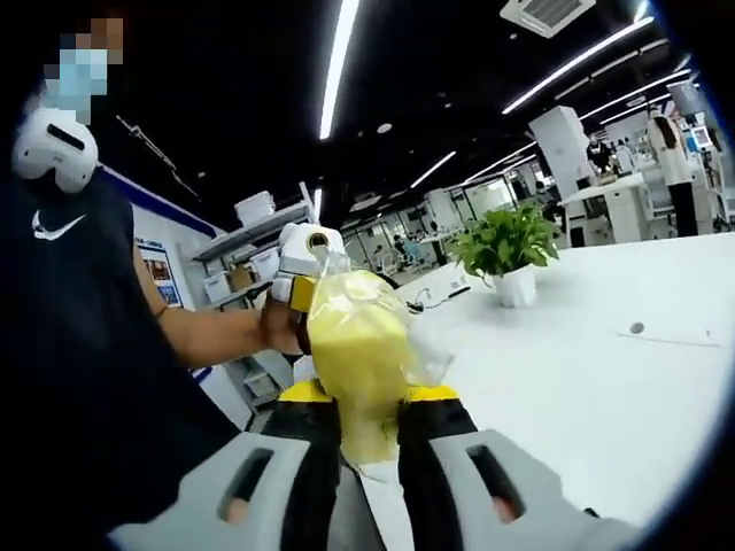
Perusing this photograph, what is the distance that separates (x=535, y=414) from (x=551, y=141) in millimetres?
5438

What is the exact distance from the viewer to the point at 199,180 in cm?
240.9

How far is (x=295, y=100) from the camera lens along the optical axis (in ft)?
6.255

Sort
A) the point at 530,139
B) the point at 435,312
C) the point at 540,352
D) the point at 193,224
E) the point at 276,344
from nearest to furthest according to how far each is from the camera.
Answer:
the point at 276,344, the point at 540,352, the point at 435,312, the point at 193,224, the point at 530,139

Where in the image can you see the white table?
(574,356)

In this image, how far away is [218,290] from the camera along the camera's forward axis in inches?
79.89

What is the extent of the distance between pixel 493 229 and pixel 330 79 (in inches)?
77.34

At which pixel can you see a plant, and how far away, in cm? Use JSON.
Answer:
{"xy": [507, 246], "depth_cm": 60.3}

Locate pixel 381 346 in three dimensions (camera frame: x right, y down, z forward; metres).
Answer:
(0.004, 0.026, 0.082)

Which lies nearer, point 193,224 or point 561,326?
point 561,326

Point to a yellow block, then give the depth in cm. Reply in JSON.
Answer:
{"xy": [357, 343], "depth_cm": 8.2}

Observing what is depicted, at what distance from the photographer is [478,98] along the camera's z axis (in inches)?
104.59

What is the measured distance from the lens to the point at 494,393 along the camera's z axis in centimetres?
39.2

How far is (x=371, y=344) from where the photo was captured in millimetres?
81

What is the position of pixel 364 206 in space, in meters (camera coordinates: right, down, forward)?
(-0.110, -1.587, 5.700)

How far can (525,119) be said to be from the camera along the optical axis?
359.4cm

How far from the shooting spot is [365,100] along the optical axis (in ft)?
7.489

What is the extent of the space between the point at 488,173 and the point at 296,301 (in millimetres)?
6342

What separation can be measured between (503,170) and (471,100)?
2.821 meters

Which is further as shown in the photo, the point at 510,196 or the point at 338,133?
the point at 510,196
